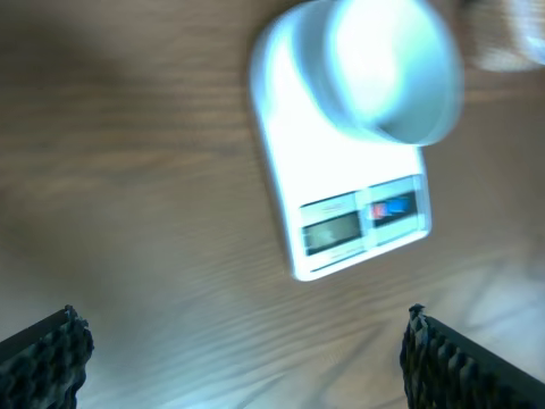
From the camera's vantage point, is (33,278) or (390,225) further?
(390,225)

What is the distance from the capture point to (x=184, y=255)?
0.269m

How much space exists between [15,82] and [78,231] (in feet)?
0.344

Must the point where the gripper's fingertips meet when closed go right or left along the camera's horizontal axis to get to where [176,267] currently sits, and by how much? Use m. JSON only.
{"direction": "left", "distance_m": 0.063}

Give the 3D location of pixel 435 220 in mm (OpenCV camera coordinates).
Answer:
(170, 17, 396)

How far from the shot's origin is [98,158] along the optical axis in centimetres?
24.7

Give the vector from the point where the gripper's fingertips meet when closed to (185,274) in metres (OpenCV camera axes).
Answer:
(-0.057, 0.018, 0.173)

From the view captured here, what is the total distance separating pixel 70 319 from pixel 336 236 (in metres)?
0.246

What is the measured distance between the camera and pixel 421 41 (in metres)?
0.304

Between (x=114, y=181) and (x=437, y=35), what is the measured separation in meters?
0.270

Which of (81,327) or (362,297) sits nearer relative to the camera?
(81,327)

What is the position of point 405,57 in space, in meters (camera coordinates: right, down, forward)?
(0.112, -0.124, 0.317)

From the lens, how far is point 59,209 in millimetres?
233

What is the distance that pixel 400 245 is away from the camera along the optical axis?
36.9 centimetres

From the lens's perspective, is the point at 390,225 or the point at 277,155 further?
the point at 390,225

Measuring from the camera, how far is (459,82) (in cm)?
43.7

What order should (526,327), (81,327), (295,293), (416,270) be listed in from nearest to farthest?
(81,327)
(295,293)
(416,270)
(526,327)

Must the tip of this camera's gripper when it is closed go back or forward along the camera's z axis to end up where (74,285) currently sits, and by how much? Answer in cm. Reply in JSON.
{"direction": "forward", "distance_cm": 13.8}

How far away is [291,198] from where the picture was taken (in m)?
0.291

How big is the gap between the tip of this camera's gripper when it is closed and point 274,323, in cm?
21.2

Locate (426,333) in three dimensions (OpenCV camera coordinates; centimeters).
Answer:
(3.8, 3.2, 9.4)

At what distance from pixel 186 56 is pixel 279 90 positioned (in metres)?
0.079

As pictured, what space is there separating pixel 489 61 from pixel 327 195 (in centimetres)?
28.8

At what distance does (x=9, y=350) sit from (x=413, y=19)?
0.325 metres

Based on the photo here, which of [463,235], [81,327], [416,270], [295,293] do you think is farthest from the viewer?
[463,235]

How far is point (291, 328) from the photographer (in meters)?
0.304

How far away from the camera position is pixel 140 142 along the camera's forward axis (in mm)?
261
